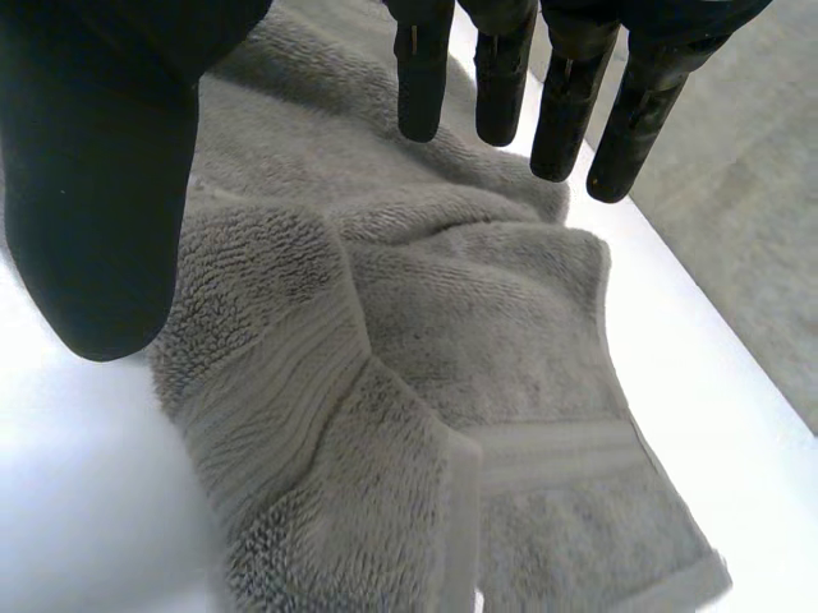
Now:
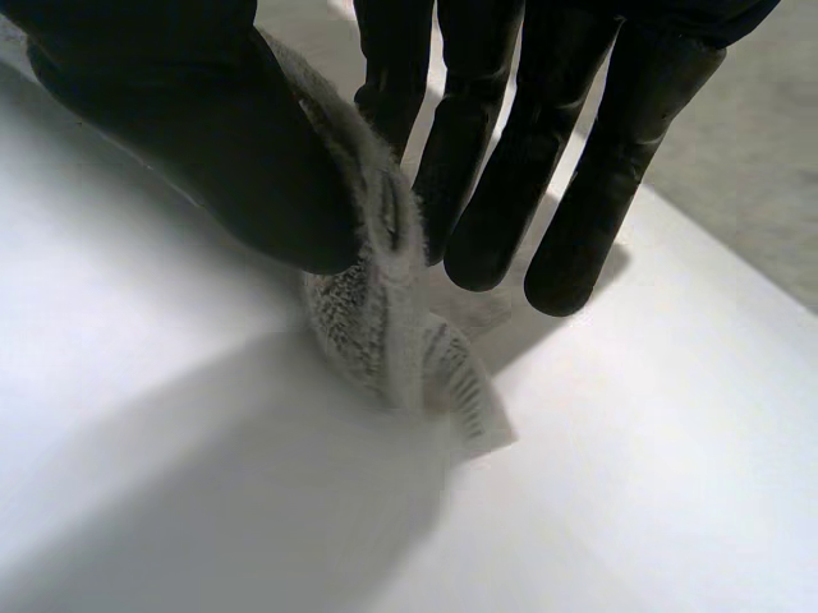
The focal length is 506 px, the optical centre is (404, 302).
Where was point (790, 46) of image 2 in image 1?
out of view
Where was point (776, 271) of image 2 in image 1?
out of view
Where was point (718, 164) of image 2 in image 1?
out of view
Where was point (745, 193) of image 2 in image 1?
out of view
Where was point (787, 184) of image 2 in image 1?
out of view
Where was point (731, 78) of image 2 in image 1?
out of view
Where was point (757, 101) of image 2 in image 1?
out of view
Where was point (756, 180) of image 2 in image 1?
out of view
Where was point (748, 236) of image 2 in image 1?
out of view
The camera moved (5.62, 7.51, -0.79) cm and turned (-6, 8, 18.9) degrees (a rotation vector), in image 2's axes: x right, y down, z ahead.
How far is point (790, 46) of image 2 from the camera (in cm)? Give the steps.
Match in image 1: out of view, so can't triangulate
Estimated depth ≈ 50.9 cm
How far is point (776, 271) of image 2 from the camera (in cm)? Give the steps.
Match in image 1: out of view, so can't triangulate
Estimated depth ≈ 57.8 cm
